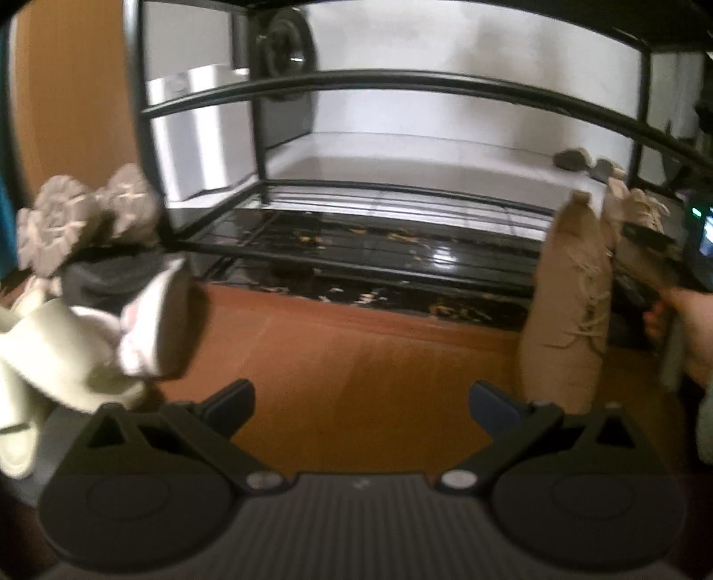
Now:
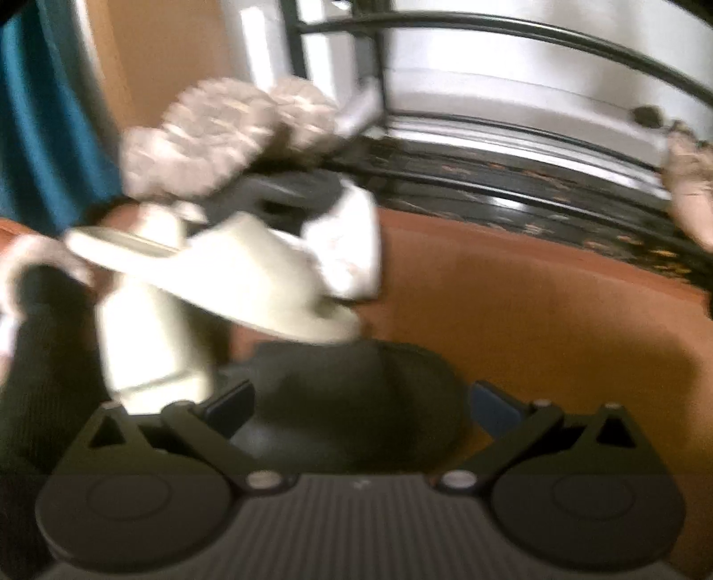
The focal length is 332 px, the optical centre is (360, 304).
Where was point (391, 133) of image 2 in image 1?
[269, 203]
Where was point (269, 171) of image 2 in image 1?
[97, 258]
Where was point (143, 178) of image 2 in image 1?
[25, 256]
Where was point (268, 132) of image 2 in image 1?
[86, 225]
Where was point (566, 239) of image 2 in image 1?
[405, 306]
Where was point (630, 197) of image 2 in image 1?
[517, 246]
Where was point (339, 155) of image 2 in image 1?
[193, 233]
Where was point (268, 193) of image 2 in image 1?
[82, 281]
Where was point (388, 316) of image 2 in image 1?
[184, 394]
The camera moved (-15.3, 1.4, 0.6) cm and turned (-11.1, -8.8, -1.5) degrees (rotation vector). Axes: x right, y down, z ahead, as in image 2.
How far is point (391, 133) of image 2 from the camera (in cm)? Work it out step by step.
In image 1: (269, 203)
Lens distortion: too large to triangulate
Depth ≈ 63.6 cm
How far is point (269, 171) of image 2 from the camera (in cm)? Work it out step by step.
In image 1: (97, 258)
Lens distortion: too large to triangulate
Depth ≈ 28.0 cm
